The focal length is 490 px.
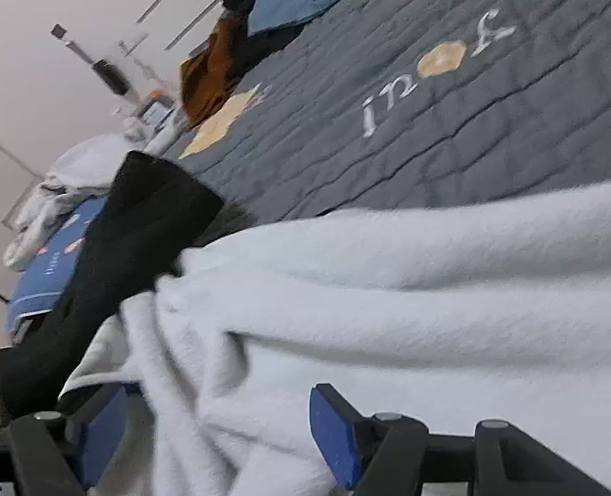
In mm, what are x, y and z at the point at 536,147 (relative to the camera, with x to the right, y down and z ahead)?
(158, -68, 299)

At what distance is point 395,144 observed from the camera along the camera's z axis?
420 millimetres

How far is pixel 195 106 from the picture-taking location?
1.075 metres

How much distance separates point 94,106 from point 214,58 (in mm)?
1219

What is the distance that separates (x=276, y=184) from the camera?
21.23 inches

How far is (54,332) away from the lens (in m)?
0.664

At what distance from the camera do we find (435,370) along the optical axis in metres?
0.217

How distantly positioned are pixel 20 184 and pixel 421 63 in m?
2.285

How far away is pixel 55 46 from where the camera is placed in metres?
1.789

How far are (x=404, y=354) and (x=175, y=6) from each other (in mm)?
1759

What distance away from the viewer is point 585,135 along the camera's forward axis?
27.2 cm

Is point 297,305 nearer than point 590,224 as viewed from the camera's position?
No

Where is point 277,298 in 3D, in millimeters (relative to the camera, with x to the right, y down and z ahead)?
(-17, 31, 301)

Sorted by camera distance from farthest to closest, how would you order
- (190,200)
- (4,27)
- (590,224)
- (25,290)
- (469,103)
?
(4,27)
(25,290)
(190,200)
(469,103)
(590,224)

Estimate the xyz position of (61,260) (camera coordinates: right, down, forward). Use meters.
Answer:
(-0.541, 0.022, 0.989)

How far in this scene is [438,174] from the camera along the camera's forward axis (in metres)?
0.353

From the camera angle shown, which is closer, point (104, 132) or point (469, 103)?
point (469, 103)

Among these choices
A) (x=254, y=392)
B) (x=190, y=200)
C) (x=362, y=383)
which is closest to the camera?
(x=362, y=383)

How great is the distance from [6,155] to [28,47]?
0.650 m

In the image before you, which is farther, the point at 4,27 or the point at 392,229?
the point at 4,27

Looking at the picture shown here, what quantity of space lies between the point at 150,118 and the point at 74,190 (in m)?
0.811

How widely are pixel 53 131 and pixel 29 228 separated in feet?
4.006

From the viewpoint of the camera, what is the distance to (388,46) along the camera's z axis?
1.863ft
